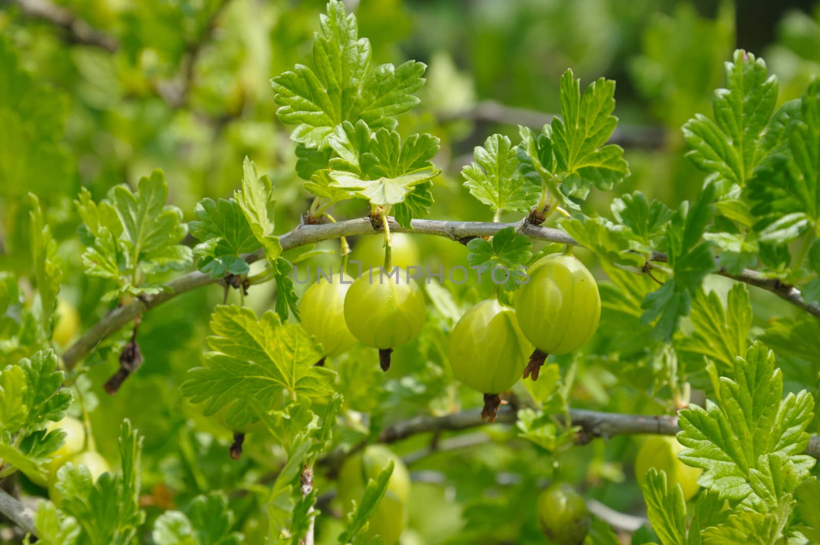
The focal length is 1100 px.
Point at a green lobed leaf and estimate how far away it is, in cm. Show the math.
Location: (682, 266)
Edge pixels: (659, 338), (709, 184)
Size in pixels = √((709 − 659)² + (338 − 184)²) = 162 px
Actual size ≈ 2.8 cm
Distance = focal length × actual size / size in pixels = 1100 × 2.8 / 162 = 19.0 cm
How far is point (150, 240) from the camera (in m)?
0.224
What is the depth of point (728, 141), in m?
0.196
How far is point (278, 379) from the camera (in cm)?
20.6
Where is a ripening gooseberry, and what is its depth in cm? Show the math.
Location: (488, 351)
Edge pixels: (488, 299), (490, 420)
Size in pixels = √((490 − 488)² + (420 − 299)²) = 121 px
Actual size ≈ 2.3 cm
Distance = focal length × actual size / size in pixels = 1100 × 2.3 / 121 = 20.9 cm
